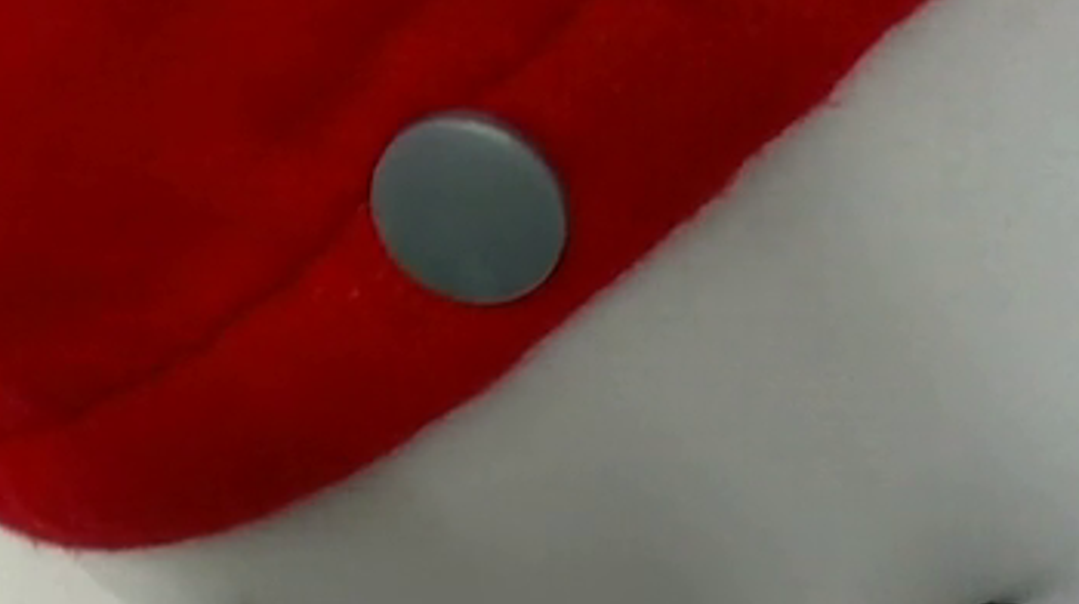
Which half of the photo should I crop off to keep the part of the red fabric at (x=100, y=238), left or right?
right
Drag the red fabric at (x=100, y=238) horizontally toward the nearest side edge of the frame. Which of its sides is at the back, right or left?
right
